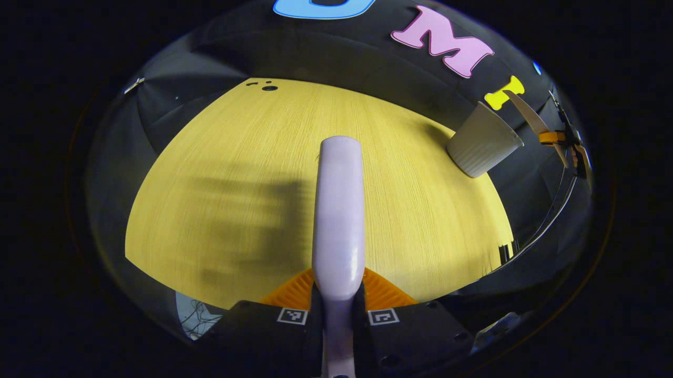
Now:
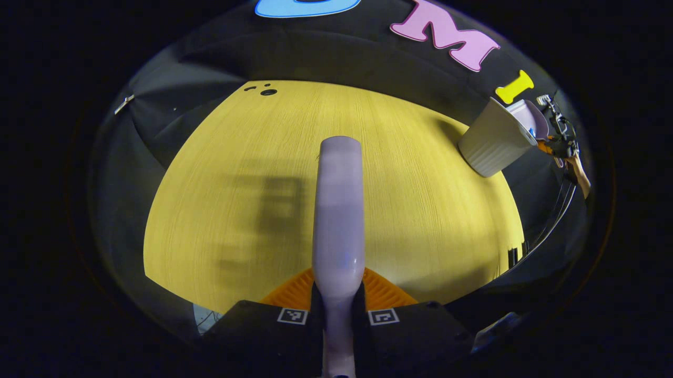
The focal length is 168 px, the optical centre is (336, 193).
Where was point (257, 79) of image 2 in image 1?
[259, 76]
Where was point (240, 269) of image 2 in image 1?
[232, 265]
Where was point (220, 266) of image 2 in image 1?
[212, 262]
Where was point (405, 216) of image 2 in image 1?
[400, 213]
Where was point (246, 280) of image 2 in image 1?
[238, 278]
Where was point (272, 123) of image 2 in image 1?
[269, 118]
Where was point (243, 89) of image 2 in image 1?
[245, 84]
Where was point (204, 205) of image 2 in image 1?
[195, 196]
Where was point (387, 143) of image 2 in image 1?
[381, 143]
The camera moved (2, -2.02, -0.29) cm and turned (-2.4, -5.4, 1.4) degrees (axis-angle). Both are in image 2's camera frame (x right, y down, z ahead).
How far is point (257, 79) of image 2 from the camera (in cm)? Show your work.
In image 1: (259, 76)
Lens distortion: too large to triangulate
Depth: about 42.6 cm
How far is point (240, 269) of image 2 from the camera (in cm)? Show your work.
In image 1: (232, 265)
Lens distortion: too large to triangulate
Depth: about 18.9 cm
